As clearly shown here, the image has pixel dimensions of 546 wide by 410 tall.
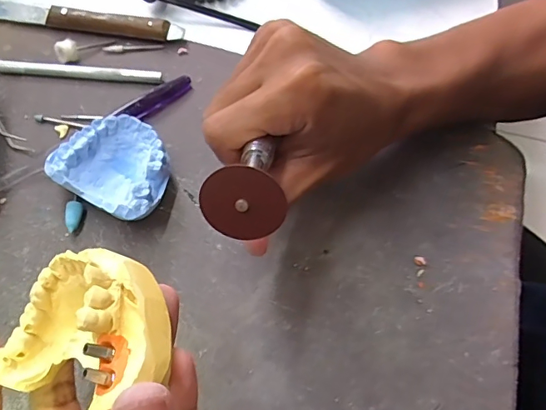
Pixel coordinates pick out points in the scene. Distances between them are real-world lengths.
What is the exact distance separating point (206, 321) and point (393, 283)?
110 mm

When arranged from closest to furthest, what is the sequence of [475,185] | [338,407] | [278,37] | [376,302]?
[278,37] → [338,407] → [376,302] → [475,185]

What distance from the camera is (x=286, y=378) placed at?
0.798ft

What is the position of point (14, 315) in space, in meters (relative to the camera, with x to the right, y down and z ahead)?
(-0.142, 0.061, 0.236)

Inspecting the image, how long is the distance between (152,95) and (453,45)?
0.19 meters

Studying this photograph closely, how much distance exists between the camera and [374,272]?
0.28 meters

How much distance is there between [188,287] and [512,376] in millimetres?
180

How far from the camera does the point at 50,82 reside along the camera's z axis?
311mm

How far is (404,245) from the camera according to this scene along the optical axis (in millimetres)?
292

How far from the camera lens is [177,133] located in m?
0.31

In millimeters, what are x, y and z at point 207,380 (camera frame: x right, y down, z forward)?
(-34, 92, 236)

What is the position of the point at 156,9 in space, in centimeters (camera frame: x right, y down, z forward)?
(-9.3, -15.3, 36.1)

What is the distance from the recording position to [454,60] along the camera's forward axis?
29.1cm

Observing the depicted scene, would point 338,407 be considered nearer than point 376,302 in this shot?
Yes

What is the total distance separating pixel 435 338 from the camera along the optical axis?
0.27 m

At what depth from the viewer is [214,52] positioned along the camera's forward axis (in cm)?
34.9

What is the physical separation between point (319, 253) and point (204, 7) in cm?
21.8

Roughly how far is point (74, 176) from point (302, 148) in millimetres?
133

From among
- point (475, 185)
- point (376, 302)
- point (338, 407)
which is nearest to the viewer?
point (338, 407)

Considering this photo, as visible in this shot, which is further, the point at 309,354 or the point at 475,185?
the point at 475,185

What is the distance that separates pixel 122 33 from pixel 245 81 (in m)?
0.16

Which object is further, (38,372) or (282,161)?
(282,161)

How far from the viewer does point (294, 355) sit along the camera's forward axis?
0.821 feet
